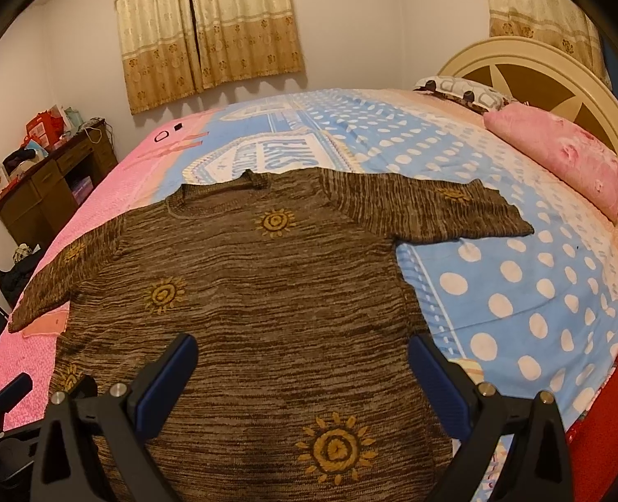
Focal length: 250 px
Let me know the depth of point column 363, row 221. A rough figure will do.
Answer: Around 1 foot.
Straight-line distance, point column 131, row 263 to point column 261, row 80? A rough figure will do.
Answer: The distance is about 7 feet.
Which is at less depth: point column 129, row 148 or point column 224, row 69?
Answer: Point column 224, row 69 is closer.
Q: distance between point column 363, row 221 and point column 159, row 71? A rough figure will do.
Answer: That's roughly 7 feet.
